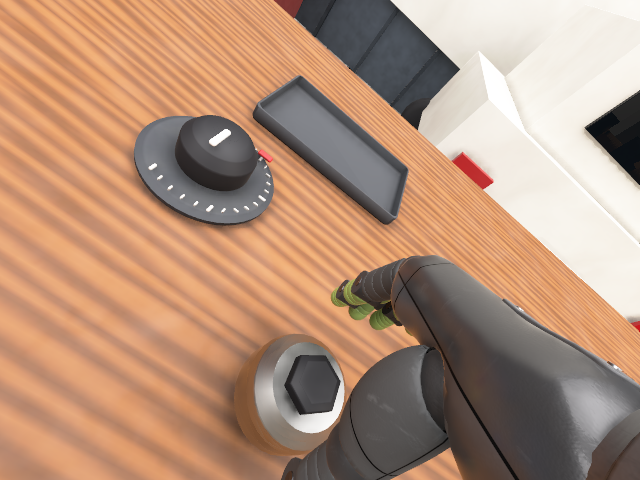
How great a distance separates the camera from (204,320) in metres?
0.221

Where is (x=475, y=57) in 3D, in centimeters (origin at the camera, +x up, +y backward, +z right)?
(122.8, -208.5, 104.6)

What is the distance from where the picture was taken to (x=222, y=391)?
0.205 metres

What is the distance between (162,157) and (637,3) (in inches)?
125.33

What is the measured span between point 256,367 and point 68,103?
0.257m

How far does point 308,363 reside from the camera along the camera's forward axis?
0.600 feet

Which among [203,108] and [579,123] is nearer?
[203,108]

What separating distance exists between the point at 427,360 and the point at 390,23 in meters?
3.140

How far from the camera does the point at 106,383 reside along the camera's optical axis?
6.88 inches

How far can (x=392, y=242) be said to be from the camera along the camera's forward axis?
399mm

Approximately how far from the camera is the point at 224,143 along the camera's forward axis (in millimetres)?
253

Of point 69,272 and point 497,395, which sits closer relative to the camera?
point 497,395

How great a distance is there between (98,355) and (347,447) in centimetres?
15.8

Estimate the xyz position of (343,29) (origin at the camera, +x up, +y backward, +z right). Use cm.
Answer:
(184.2, -271.2, 20.6)

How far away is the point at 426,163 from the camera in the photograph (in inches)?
23.45

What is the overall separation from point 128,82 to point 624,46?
1781mm

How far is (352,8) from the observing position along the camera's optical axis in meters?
2.596

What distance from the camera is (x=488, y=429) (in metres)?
0.065

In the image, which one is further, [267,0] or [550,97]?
[550,97]

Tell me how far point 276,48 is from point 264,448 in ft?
1.759

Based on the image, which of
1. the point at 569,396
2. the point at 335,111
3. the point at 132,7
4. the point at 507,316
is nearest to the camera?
the point at 569,396

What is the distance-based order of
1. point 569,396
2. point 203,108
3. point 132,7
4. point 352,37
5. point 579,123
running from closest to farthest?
point 569,396 < point 203,108 < point 132,7 < point 579,123 < point 352,37

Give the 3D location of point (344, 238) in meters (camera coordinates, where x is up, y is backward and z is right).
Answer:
(0.002, -0.351, 0.028)
